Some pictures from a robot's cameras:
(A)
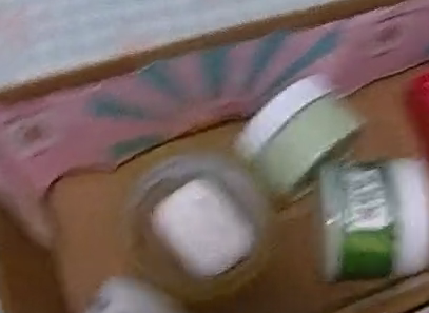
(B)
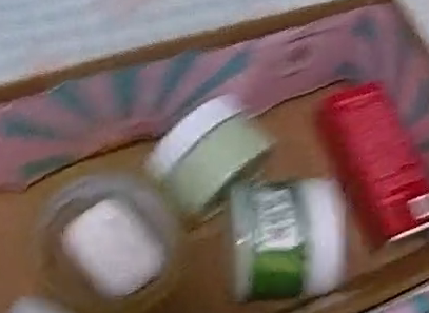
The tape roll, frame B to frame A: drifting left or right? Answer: Right.
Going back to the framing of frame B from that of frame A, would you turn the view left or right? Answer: Right.
